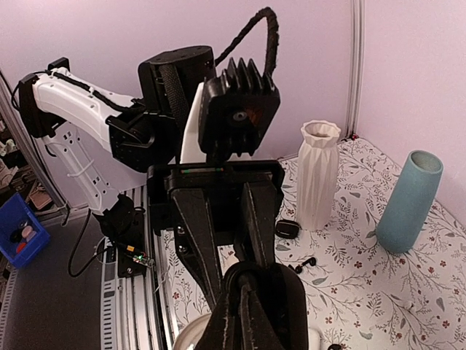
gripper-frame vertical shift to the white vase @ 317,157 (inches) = 2.4 down
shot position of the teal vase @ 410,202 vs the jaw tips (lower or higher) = higher
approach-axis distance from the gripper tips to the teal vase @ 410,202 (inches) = 9.7
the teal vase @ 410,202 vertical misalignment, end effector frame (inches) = 4.5 down
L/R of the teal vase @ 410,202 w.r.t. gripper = right
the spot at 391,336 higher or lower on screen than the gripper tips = lower
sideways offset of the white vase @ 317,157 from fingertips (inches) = 5.7 right
